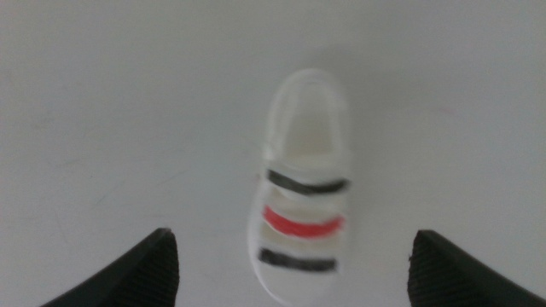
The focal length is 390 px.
Prompt: Estimate the distance that separates the point at 397,192 and the shoe at 300,184. Roughly is fine. Reply in plain English.
Response: Measured in 3D, the distance from the point at 397,192 to the shoe at 300,184 is 7 cm.

Prompt: Estimate the distance that separates the point at 492,21 and the point at 119,130. Roughly is fine. Reply in plain English.
Response: Measured in 3D, the distance from the point at 492,21 to the point at 119,130 is 24 cm.

Prompt: Estimate the distance that separates the point at 493,49 and the point at 409,245. Roughly is fine. Reply in plain English.
Response: Measured in 3D, the distance from the point at 493,49 to the point at 409,245 is 13 cm.

Prompt: Estimate the distance that separates the point at 105,81 and the point at 276,93. Roughly is fine. Reply in plain English.
Response: Measured in 3D, the distance from the point at 105,81 to the point at 276,93 is 11 cm.

Prompt: From where this photo was taken, how far away is the point at 119,130? Roughly is fine. Reply in plain English.
Response: Along the camera's viewing axis, the point at 119,130 is 24 cm out.

Prompt: does the point at 409,245 exceed 12 cm in distance from the camera
Write 1 for yes and 0 for no.
Response: 1

